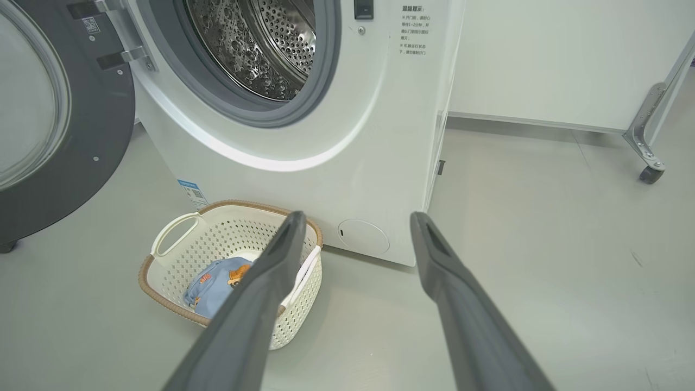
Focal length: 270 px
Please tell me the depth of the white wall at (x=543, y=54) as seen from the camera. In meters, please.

0.736 meters.

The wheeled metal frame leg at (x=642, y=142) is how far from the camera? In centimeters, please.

73.5 centimeters.

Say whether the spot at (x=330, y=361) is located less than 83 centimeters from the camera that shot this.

Yep.

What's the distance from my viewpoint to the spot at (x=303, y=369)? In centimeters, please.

43.4 centimeters.

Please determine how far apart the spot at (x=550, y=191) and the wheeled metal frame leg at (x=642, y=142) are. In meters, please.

0.365 meters.

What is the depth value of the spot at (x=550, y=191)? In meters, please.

0.690 meters.

